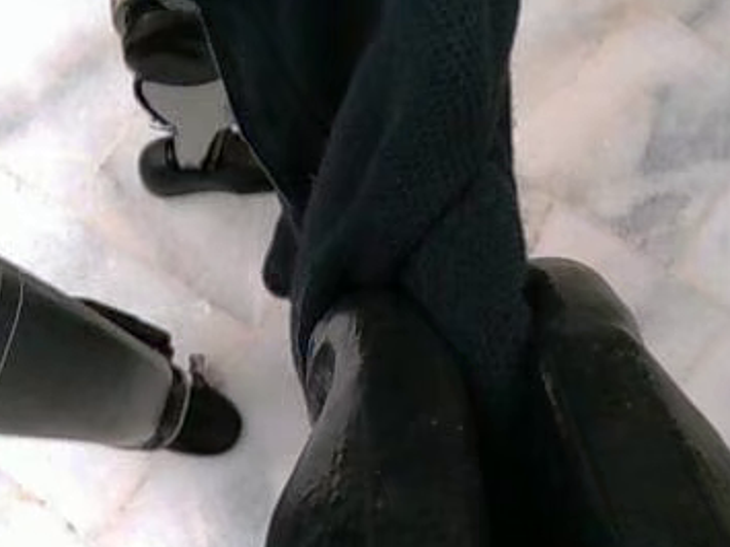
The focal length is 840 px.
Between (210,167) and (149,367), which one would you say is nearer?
(149,367)

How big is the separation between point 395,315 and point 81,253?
847mm

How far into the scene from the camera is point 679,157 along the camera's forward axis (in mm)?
932

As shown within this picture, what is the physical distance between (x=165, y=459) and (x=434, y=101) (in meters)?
0.80

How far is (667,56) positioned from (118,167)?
2.052 ft

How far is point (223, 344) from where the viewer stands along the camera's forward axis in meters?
0.85

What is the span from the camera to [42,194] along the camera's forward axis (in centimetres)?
88.5

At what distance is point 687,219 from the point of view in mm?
917

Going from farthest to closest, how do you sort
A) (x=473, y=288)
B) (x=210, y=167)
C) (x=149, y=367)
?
(x=210, y=167)
(x=149, y=367)
(x=473, y=288)

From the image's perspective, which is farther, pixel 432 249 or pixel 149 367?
pixel 149 367

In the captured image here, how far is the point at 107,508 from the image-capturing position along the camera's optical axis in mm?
803

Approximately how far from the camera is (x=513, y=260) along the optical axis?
0.08m

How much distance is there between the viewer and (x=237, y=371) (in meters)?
0.84

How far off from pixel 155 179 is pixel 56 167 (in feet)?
0.38

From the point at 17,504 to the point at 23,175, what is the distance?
34.0 cm

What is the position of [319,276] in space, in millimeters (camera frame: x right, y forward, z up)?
(-5, 88, 0)

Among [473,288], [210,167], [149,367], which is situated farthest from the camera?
[210,167]

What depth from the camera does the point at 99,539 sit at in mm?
796

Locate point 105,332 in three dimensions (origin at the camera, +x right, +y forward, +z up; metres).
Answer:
(-0.123, 0.395, -0.028)

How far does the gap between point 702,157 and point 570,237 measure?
180 millimetres

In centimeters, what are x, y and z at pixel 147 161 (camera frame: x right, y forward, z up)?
(-22.4, 86.7, 11.4)

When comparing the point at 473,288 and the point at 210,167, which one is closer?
the point at 473,288

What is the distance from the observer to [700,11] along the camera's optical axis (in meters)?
0.97
